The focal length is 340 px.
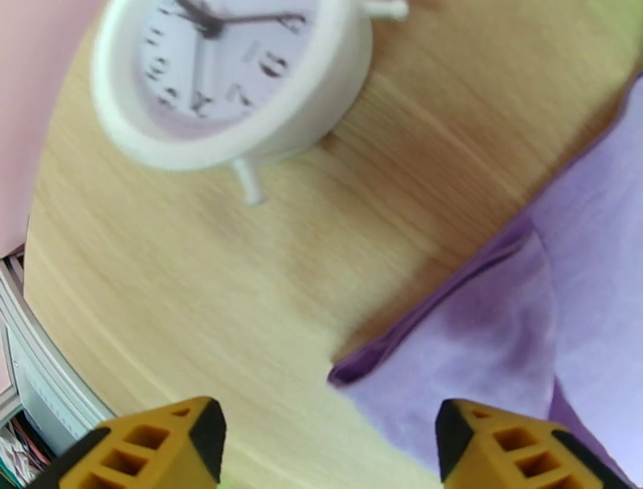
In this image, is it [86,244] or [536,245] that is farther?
[86,244]

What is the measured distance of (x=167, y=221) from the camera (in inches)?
5.18

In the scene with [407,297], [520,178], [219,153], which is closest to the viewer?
[219,153]

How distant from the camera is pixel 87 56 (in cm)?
11.8

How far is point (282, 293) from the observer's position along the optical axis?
129 mm

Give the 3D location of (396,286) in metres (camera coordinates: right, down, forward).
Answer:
(0.025, 0.013, 0.118)

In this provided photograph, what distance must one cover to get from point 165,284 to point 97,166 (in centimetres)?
7.0

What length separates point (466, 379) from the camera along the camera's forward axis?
0.389 ft

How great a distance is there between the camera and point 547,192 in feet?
0.315

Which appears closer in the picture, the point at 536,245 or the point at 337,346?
the point at 536,245

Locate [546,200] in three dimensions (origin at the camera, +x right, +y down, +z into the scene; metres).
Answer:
(0.076, -0.017, 0.097)

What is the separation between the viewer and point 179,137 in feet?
0.266

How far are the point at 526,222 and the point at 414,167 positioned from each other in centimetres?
4.4

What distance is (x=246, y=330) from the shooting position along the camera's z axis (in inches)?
5.42

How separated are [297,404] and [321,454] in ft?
0.126

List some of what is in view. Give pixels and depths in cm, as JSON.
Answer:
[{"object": "lavender shirt", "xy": [513, 345], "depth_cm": 11.0}, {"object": "white alarm clock", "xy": [232, 71], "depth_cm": 8.1}, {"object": "bare wooden table", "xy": [200, 281], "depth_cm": 13.6}]

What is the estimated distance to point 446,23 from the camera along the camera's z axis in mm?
87

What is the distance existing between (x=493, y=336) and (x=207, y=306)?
11.6 cm
